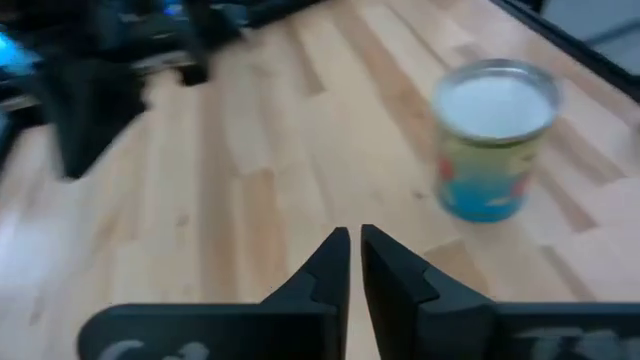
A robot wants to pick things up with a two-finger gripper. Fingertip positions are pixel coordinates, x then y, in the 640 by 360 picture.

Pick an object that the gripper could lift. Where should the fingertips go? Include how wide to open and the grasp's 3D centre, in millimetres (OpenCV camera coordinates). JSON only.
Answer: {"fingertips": [[420, 121], [569, 137]], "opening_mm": 90, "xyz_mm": [110, -36, 214]}

